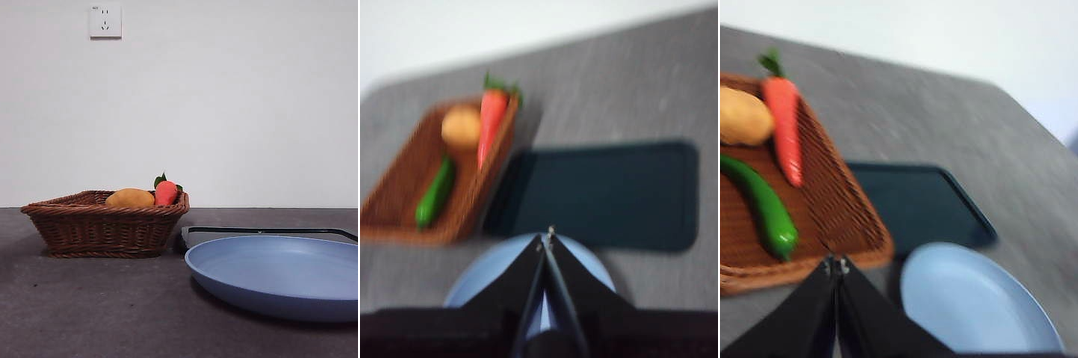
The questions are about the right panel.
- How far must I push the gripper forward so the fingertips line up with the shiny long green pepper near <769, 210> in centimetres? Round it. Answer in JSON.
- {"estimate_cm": 26}
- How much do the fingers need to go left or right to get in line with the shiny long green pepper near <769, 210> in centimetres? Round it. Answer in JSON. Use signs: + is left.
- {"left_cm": 6}
